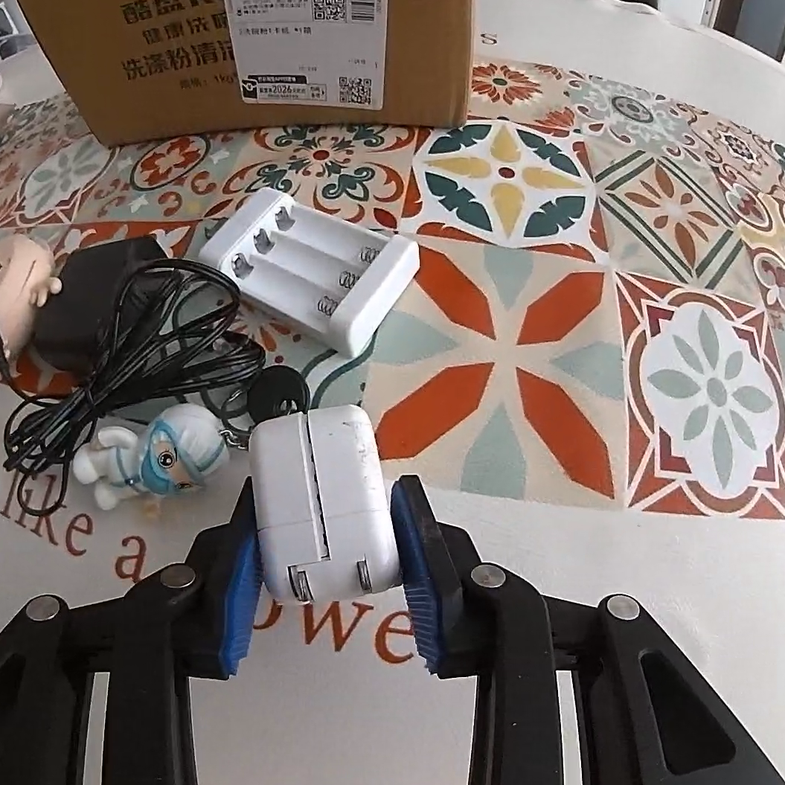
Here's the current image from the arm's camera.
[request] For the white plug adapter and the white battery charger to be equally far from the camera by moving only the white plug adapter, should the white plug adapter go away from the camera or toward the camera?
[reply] away from the camera
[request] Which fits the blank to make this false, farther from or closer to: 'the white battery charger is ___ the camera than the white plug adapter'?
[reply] closer to
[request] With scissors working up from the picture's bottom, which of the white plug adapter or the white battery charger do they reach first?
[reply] the white plug adapter
